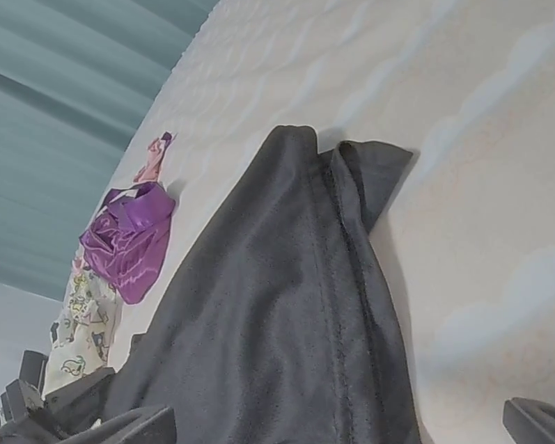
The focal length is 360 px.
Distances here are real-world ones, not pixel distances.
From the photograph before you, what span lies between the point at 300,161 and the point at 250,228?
4.6 centimetres

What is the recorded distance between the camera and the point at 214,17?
94.3cm

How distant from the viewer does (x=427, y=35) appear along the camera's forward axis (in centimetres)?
17.8

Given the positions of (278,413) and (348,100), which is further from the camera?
(348,100)

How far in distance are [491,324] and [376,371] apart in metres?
0.045

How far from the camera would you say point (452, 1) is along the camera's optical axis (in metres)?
0.169

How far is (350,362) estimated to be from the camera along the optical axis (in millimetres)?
128

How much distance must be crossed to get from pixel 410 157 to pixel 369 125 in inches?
1.72

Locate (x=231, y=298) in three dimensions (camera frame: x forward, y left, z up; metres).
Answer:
(0.194, 0.025, -0.041)

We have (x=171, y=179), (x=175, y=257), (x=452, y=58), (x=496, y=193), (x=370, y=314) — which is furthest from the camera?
(x=171, y=179)

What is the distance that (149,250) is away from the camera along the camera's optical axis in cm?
42.2

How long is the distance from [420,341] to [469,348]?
20 millimetres

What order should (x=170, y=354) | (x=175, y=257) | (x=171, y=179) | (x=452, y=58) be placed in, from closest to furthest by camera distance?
(x=452, y=58)
(x=170, y=354)
(x=175, y=257)
(x=171, y=179)

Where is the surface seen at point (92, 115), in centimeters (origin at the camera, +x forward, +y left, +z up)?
(167.6, 92.1, 51.8)

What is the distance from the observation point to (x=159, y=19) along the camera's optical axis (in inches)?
55.41

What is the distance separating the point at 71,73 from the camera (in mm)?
1511

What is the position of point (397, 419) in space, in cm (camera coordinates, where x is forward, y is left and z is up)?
(10.8, -3.9, -6.8)

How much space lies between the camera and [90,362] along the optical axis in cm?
49.7

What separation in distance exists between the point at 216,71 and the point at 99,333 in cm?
45.5

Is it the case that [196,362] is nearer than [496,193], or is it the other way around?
[496,193]

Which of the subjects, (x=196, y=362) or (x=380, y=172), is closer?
(x=380, y=172)

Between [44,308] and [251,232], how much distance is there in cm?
310.1

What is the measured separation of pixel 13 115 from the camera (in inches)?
62.66
